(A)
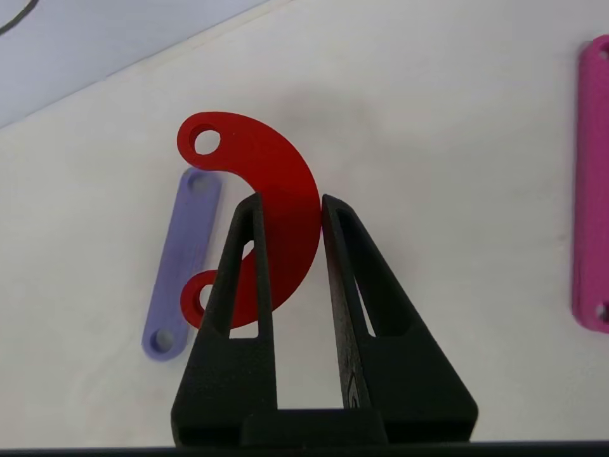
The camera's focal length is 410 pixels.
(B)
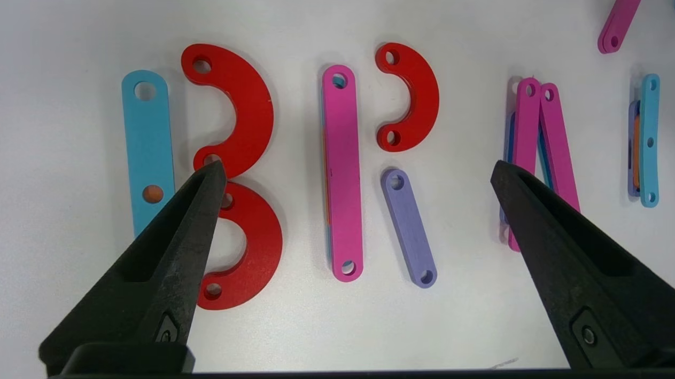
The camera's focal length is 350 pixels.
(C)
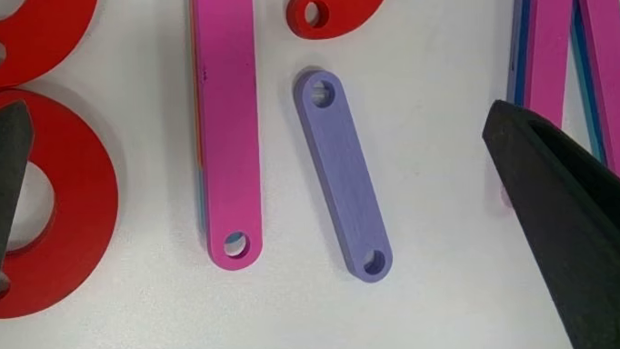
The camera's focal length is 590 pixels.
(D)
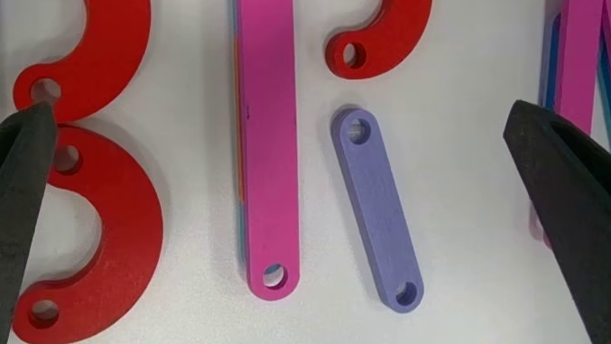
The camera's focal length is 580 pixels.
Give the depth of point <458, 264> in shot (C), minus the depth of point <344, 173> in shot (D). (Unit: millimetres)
41 mm
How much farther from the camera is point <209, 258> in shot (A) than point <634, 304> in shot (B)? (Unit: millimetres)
114 mm
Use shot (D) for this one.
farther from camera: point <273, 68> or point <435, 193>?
point <435, 193>
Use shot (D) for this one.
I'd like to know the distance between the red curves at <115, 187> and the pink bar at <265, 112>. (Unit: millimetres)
around 58 mm
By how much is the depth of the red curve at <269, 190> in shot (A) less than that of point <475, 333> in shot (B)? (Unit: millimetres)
139 mm
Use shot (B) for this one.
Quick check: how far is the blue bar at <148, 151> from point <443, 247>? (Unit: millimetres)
around 199 mm
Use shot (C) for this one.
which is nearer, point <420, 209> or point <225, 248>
point <225, 248>
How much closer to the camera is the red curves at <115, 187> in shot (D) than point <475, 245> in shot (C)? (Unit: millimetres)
90 mm
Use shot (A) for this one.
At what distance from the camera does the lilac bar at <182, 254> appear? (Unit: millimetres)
around 179 mm
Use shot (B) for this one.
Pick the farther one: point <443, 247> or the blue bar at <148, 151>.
point <443, 247>
